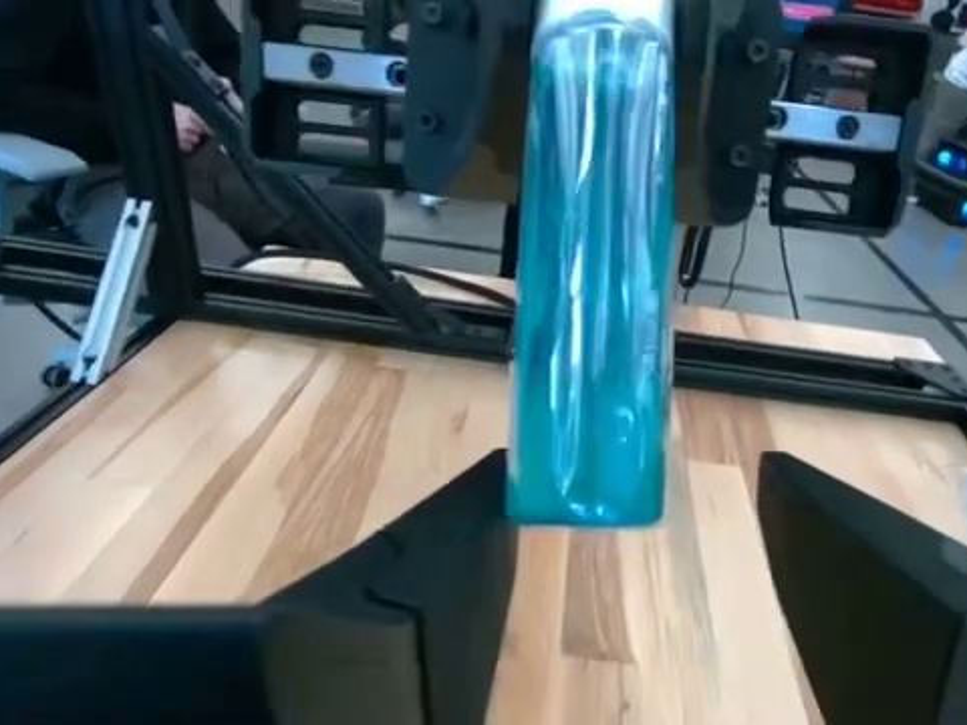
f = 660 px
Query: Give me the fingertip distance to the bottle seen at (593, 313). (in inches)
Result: About 1.5 inches.
